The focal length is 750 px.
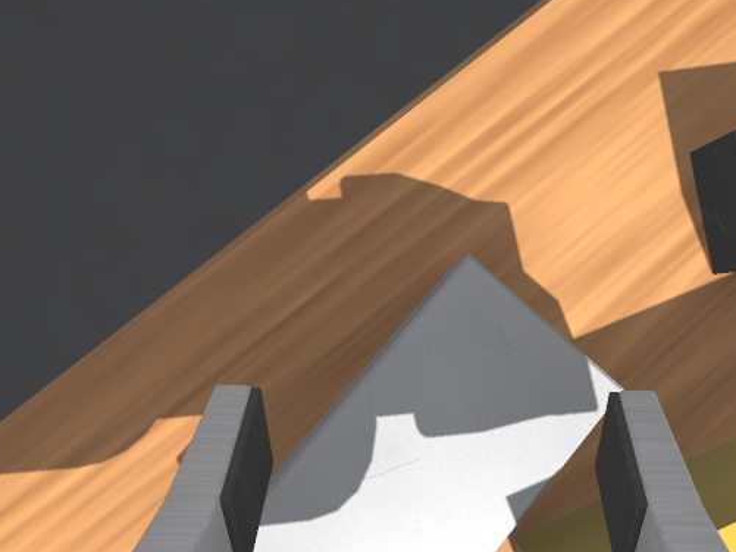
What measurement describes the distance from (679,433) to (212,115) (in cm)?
91.1

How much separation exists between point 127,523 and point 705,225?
0.15 metres

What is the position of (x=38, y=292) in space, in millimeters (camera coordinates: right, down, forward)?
(-411, 20, 990)

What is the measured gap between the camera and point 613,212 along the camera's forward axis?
180 millimetres

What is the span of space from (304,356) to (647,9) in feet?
0.40

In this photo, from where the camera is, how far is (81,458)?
0.17 metres

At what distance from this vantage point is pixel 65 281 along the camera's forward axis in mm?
991

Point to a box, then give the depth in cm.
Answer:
(426, 454), 15.3 cm

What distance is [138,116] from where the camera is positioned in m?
1.00

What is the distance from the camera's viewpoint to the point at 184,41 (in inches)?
39.86

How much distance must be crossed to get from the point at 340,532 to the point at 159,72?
0.95 m

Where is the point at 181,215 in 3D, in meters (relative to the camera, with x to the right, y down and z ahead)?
(-0.239, -0.080, 0.999)

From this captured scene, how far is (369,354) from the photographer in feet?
0.58

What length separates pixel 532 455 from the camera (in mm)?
153

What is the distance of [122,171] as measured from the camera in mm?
1001
